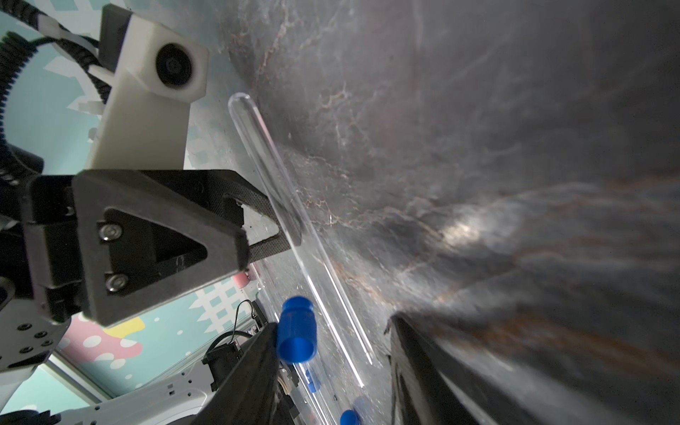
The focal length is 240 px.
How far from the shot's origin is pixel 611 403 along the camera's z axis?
4.7 centimetres

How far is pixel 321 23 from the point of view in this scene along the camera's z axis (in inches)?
2.71

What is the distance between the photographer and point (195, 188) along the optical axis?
15.5cm

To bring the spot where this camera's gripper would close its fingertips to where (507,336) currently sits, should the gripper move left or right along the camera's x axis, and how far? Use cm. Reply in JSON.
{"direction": "right", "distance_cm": 4.2}

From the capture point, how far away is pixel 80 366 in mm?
593

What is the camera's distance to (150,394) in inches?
14.57

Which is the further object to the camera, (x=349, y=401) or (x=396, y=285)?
(x=349, y=401)

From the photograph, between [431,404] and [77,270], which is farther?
[77,270]

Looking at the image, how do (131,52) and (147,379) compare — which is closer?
(131,52)

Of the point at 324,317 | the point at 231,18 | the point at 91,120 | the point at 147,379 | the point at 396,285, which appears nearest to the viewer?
the point at 396,285

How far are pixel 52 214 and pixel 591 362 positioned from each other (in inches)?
7.76

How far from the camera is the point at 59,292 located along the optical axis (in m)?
0.114

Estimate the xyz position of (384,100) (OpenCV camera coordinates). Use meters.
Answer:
(0.013, -0.026, 0.062)

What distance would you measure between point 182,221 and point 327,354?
0.575 feet

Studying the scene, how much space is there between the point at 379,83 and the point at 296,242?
0.363ft

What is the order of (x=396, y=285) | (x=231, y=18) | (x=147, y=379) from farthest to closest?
(x=147, y=379) → (x=231, y=18) → (x=396, y=285)

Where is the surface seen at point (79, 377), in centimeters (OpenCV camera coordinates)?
(-62.2, 39.0, 58.0)

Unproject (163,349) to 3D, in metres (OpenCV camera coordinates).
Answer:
(-0.516, 0.406, 0.718)

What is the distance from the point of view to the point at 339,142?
83 mm

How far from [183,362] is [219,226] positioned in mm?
928

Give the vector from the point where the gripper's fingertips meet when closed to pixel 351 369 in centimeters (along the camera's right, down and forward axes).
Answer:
(1.2, 5.9, 7.6)

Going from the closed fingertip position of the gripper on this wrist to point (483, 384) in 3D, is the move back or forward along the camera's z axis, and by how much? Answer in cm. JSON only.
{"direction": "back", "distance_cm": 2.3}

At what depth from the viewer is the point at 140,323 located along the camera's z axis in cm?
65.2

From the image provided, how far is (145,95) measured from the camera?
0.130 metres

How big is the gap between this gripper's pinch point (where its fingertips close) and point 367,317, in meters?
0.028

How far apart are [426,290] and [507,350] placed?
23 millimetres

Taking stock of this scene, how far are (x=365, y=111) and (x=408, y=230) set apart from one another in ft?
0.116
